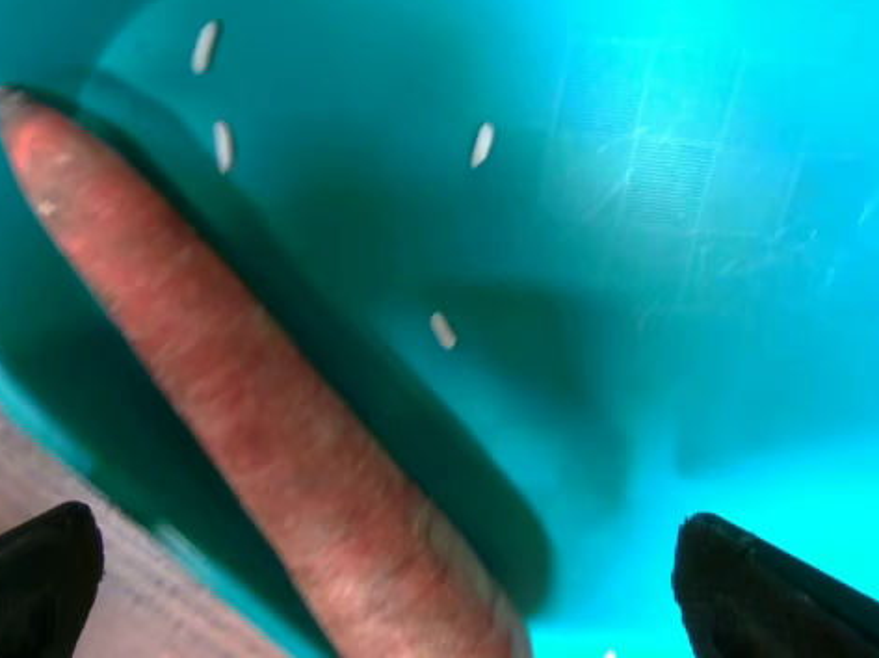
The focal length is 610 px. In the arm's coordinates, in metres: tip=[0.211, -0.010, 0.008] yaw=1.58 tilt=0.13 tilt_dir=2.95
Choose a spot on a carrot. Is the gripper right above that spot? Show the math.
Carrot: at (402, 595)
Spot straight below the gripper: (383, 538)
Error right in the image ≈ 0.003 m
Error up in the image ≈ -0.006 m
Image right, in the arm's axes = (cos(yaw), sin(yaw)) = (cos(1.58), sin(1.58)) = (-0.009, 1.000)
Image up, in the arm's axes = (-sin(yaw), cos(yaw)) = (-1.000, -0.009)
Move = error right × image right + error up × image up = 0.003 × (-0.009, 1.000) + (-0.006) × (-1.000, -0.009) = (0.006, 0.003) m
Goal = tip + move = (0.211, -0.010) + (0.006, 0.003) = (0.217, -0.007) m
Length of the move = √(0.006² + 0.003²) = 0.007 m
Lined up (within 0.02 m)? 0.007 < 0.02, so yes
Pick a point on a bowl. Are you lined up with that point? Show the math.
Bowl: at (695, 261)
Spot straight below the gripper: (383, 538)
Error right in the image ≈ 0.049 m
Error up in the image ≈ 0.043 m
Image right, in the arm's axes = (cos(yaw), sin(yaw)) = (cos(1.58), sin(1.58)) = (-0.009, 1.000)
Image up, in the arm's axes = (-sin(yaw), cos(yaw)) = (-1.000, -0.009)
Move = error right × image right + error up × image up = 0.049 × (-0.009, 1.000) + 0.043 × (-1.000, -0.009) = (-0.043, 0.049) m
Goal = tip + move = (0.211, -0.010) + (-0.043, 0.049) = (0.168, 0.039) m
Length of the move = √((-0.043)² + 0.049²) = 0.065 m
Lined up (within 0.02 m)? 0.065 ≥ 0.02, so no
